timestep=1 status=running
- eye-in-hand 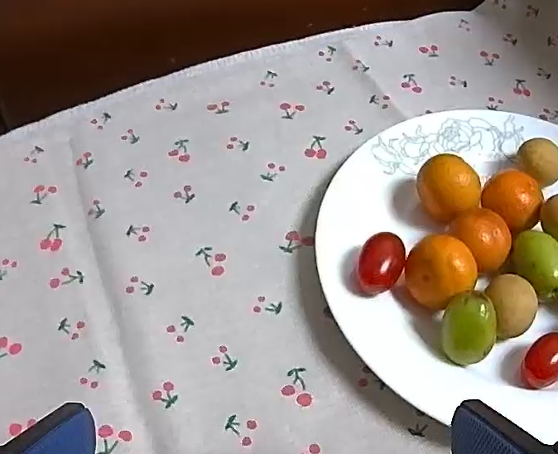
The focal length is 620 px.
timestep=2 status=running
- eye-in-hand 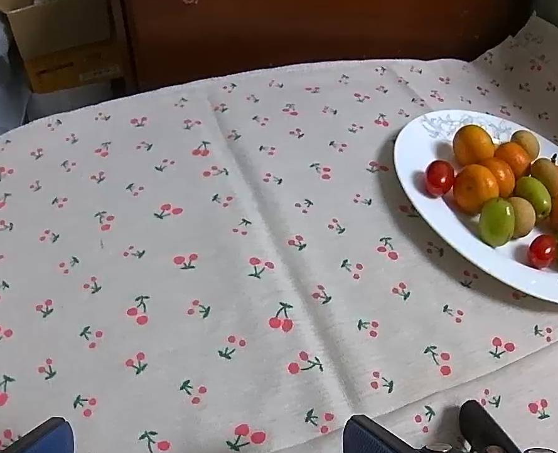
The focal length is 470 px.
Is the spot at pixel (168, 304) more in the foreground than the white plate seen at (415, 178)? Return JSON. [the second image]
{"estimate": true}
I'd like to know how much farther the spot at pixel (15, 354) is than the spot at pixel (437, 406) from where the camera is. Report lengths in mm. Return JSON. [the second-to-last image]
{"estimate_mm": 39}
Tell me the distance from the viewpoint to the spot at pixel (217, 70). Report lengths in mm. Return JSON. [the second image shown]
{"estimate_mm": 474}
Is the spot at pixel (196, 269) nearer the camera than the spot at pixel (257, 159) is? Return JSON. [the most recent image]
{"estimate": true}
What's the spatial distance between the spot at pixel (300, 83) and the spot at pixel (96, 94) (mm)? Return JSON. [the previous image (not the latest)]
{"estimate_mm": 159}
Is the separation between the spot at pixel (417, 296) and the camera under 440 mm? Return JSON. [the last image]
{"estimate": true}
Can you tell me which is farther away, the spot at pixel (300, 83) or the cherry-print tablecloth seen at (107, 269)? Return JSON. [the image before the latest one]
{"estimate": "spot at pixel (300, 83)"}
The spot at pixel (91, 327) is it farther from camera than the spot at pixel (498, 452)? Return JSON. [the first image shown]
{"estimate": true}
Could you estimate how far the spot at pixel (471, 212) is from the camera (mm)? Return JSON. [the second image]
{"estimate_mm": 304}
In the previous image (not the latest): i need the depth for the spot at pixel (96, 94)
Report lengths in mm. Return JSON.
{"estimate_mm": 443}
